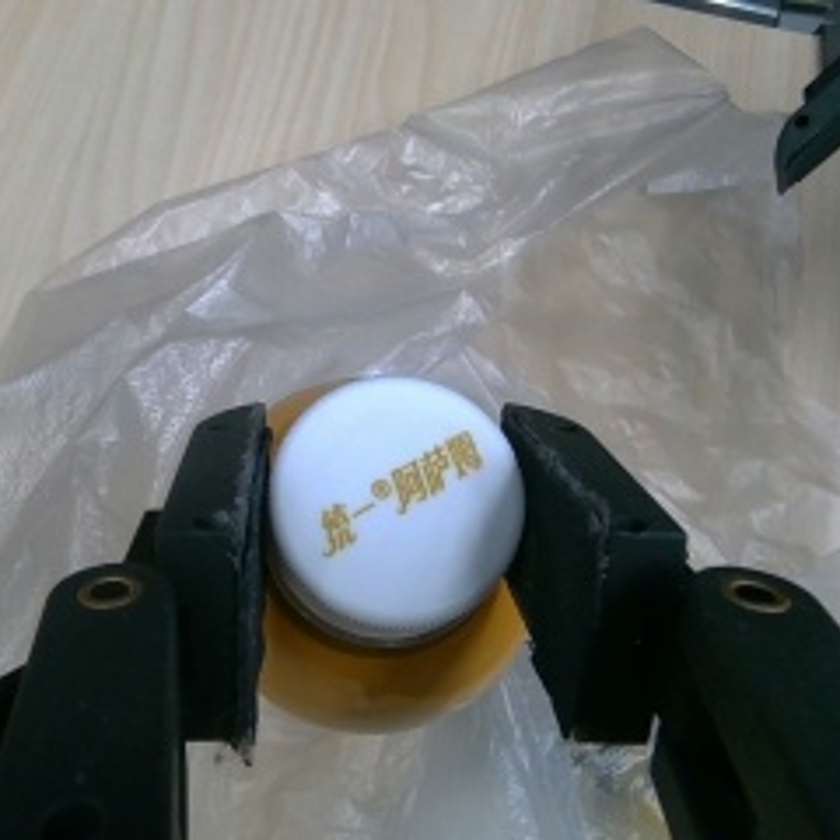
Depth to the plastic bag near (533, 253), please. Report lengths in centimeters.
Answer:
approximately 27.5 cm
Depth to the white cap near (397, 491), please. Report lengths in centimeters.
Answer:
approximately 9.1 cm
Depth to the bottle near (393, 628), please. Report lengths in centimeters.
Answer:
approximately 8.8 cm
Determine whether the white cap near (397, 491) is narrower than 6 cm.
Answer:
yep
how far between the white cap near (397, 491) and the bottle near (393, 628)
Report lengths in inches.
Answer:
approximately 0.6 in
